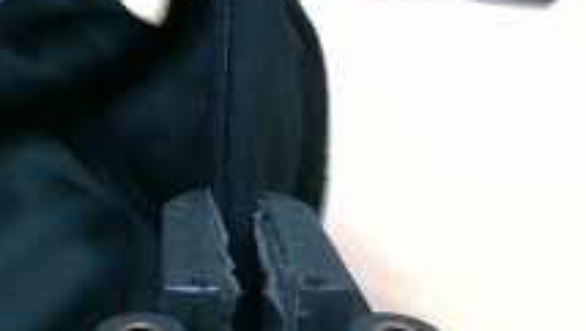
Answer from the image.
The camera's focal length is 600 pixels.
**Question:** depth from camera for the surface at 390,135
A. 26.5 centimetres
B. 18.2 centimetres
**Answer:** A

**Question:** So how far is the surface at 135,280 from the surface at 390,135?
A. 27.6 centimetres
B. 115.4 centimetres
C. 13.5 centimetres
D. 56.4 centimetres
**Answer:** C

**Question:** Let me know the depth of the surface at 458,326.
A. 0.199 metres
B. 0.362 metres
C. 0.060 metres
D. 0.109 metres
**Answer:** A

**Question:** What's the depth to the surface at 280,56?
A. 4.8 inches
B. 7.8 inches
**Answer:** A

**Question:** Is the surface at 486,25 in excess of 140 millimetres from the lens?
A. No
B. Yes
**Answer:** B

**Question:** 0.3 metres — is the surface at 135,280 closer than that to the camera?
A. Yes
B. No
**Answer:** A

